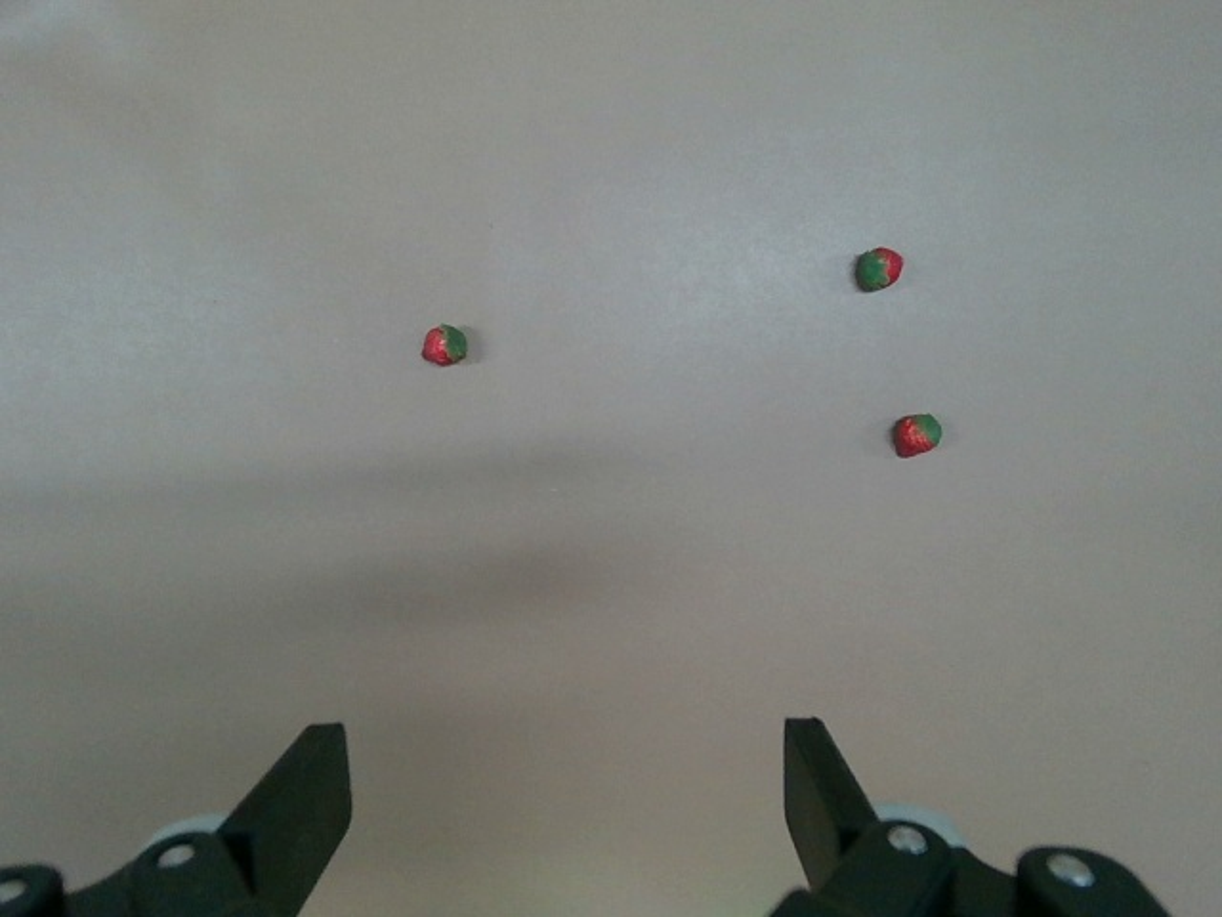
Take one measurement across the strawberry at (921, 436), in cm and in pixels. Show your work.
Physical span ≈ 3.6 cm
Opposite edges: (892, 436), (940, 436)
Span in pixels = 940 − 892 = 48 px
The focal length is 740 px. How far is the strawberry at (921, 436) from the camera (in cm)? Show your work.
Depth = focal length × physical span / span in pixels = 740 × 3.6 / 48 = 55.5 cm
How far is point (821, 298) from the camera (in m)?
0.59
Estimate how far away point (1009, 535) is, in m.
0.61
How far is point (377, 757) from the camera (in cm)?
66.8
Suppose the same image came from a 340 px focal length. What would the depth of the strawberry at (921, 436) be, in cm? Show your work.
Depth = focal length × physical span / span in pixels = 340 × 3.6 / 48 = 25.5 cm
